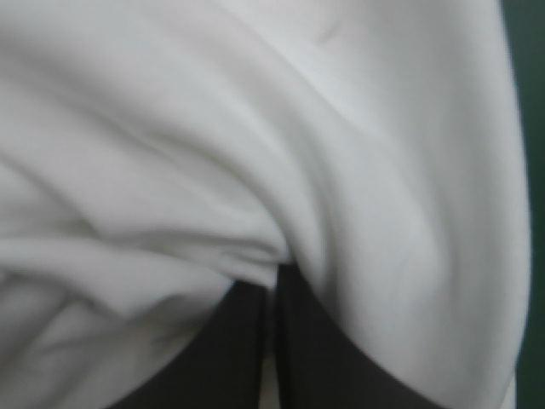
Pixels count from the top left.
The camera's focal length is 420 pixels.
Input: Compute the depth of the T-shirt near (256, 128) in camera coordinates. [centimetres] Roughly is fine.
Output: 10 cm
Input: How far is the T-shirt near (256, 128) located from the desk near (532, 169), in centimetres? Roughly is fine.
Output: 8 cm
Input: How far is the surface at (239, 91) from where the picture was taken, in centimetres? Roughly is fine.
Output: 10 cm
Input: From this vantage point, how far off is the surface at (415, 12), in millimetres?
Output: 104 mm
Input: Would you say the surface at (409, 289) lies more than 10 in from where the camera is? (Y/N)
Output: N
